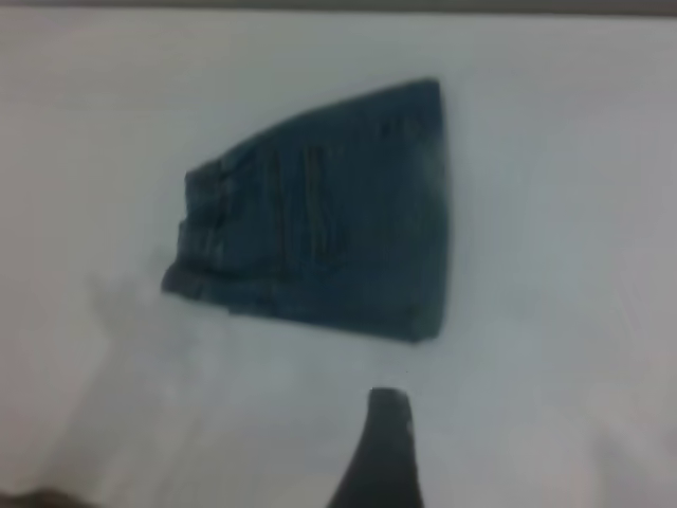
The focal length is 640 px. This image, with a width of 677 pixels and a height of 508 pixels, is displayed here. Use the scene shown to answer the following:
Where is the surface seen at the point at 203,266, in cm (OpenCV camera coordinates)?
(-13.3, 0.7, 66.4)

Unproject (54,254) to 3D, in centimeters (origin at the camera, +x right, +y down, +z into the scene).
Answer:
(-33.0, -0.6, 76.9)

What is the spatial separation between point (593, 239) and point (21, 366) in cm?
62.5

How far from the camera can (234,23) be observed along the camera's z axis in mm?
760

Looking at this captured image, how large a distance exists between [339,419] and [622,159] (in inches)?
13.32

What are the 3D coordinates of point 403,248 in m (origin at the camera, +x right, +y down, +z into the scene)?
(0.064, -0.011, 0.583)

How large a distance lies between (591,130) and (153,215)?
463 millimetres

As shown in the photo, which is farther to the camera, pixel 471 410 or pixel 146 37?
pixel 146 37

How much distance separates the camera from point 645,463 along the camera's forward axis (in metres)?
0.494

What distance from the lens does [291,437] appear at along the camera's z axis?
1.979 ft

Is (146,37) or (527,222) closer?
(527,222)

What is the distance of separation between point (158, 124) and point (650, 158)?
525 millimetres

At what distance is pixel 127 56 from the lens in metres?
0.811

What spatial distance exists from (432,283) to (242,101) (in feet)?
1.035

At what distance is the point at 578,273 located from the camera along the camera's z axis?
54.7 cm

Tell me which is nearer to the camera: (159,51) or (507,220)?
(507,220)

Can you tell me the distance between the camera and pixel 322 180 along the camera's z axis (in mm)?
627

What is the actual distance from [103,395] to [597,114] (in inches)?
22.21

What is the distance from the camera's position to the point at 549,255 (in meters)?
0.559

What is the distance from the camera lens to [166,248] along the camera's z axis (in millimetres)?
712

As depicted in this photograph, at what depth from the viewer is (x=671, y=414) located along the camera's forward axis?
1.626 ft
